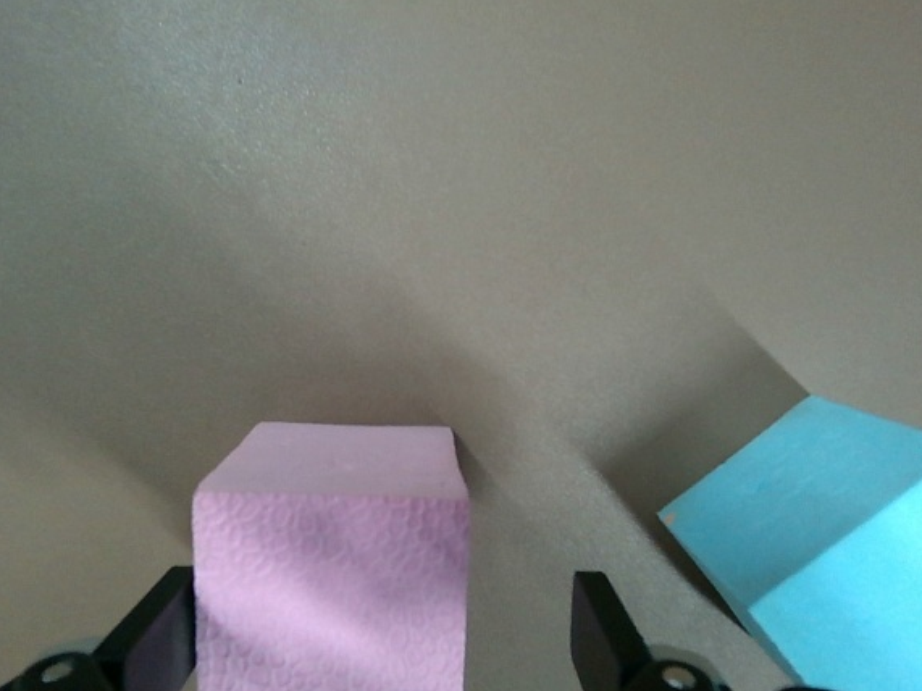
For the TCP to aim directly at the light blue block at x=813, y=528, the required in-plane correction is 10.4cm to the right and 2.4cm up.
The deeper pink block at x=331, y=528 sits 4.6cm from the gripper's fingertips.
